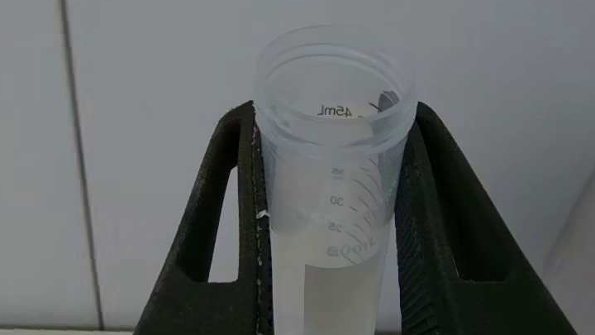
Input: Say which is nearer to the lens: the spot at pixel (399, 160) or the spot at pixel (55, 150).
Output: The spot at pixel (399, 160) is closest.
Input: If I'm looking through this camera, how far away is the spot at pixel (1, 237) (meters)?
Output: The camera is 0.415 m from the spot at pixel (1, 237).
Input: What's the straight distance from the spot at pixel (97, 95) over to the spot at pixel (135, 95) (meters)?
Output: Best guess: 0.024 m.
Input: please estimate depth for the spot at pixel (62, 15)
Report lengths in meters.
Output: About 0.316 m from the camera.
